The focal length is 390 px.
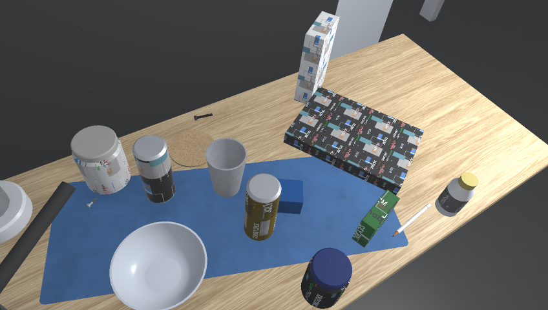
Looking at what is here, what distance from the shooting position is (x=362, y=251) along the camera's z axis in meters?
0.68

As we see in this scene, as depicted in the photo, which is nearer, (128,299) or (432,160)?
(128,299)

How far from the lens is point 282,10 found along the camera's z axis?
1.19m

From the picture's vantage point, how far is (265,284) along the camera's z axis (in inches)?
24.74

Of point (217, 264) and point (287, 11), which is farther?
point (287, 11)

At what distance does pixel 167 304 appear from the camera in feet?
1.90

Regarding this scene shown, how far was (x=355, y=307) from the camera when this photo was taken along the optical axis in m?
1.29

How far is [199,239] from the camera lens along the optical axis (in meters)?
0.61

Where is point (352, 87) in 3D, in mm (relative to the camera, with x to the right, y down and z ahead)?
(190, -164, 945)

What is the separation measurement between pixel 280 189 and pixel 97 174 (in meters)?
0.31

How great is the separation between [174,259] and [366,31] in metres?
1.72

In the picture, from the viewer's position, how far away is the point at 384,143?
0.80 metres

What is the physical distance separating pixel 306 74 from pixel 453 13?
6.952 feet

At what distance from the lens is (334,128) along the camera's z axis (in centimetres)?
81.4

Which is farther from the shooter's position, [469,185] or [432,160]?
[432,160]

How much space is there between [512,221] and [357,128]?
3.646 feet

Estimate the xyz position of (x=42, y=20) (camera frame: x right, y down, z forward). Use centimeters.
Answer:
(-49.0, -28.5, 82.8)
